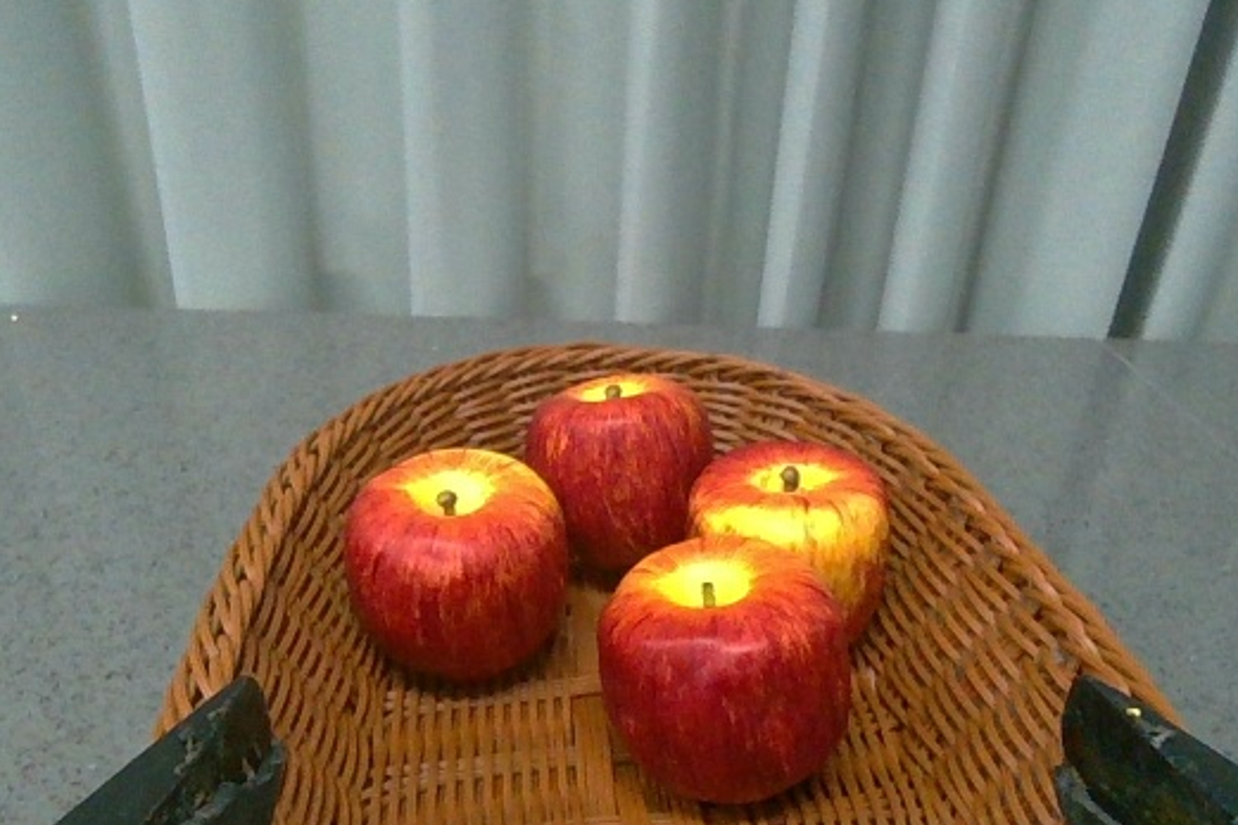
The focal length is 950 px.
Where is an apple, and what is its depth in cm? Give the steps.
Pixel: (718, 662)
Edge pixels: (717, 539), (733, 802)
Size in the image = sqrt((733 - 717)^2 + (802 - 539)^2) = 263 px
True size ≈ 7.2 cm
Depth = focal length * true size / size in the image = 950 * 7.2 / 263 = 26.0 cm
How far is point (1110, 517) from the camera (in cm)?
43.3
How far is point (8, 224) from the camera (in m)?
0.63
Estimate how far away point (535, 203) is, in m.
0.65
